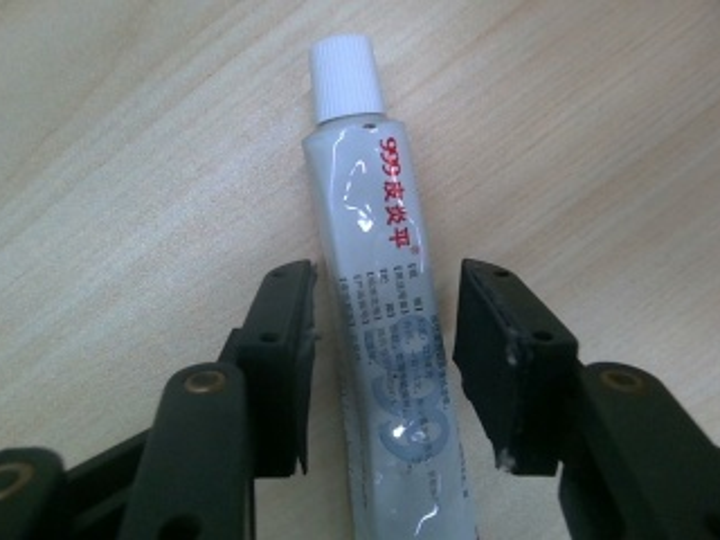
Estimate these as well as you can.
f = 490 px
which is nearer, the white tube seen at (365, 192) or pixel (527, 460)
pixel (527, 460)
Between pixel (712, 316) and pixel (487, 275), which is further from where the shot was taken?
pixel (712, 316)
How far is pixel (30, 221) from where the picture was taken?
10.8 cm
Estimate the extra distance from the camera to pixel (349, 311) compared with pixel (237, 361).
2.9 cm
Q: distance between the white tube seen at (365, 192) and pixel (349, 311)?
2.5 cm
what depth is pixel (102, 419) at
11.1 cm
